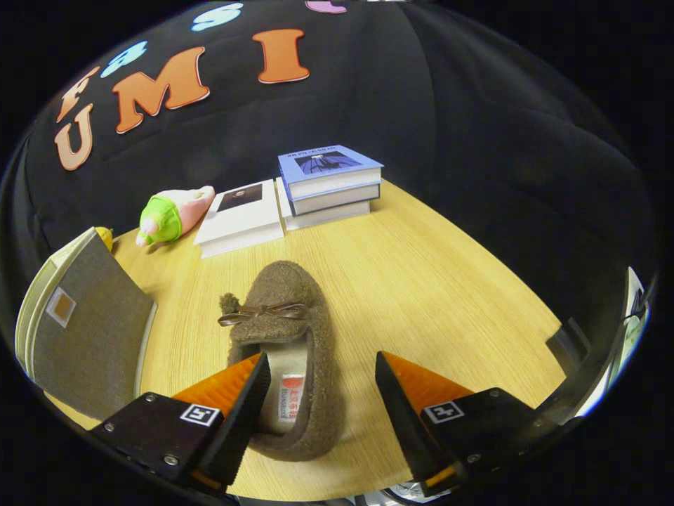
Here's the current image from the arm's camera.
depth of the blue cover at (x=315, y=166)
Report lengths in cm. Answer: Around 38.9 cm.
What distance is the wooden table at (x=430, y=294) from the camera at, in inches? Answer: Its depth is about 9.8 in.
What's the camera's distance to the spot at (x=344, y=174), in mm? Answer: 345 mm or so.
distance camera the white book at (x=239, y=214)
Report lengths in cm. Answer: It's about 41.2 cm away.
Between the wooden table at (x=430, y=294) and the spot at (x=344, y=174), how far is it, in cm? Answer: Best guess: 23.9 cm.
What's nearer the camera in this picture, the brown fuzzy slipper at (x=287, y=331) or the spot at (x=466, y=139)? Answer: The nearer one is the brown fuzzy slipper at (x=287, y=331).
